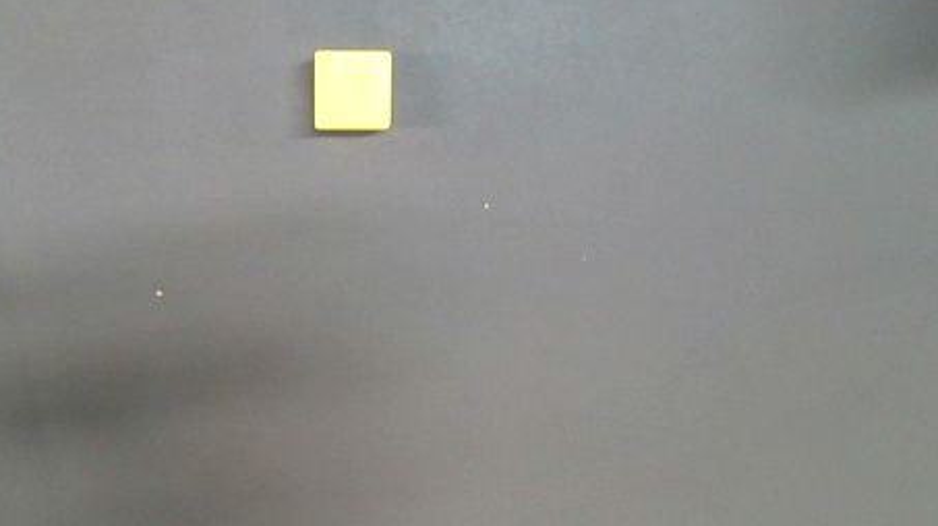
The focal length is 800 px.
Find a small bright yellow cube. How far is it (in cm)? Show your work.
Location: (355, 79)
Edge pixels: (353, 50), (353, 129)
Size in the image = 129 − 50 = 79 px
Actual size ≈ 4.9 cm
Distance from the camera = focal length × actual size / size in the image = 800 × 4.9 / 79 = 49.6 cm
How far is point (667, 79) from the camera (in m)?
0.553
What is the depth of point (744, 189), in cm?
56.7
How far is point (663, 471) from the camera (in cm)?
61.1
